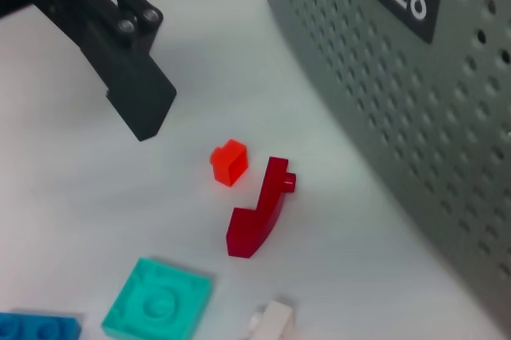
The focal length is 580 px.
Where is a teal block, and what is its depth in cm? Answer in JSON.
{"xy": [158, 307], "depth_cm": 22.9}
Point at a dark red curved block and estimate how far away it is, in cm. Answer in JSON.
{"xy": [251, 225], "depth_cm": 24.7}
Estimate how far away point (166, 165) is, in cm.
28.8
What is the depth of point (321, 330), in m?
0.231
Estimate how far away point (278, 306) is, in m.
0.227
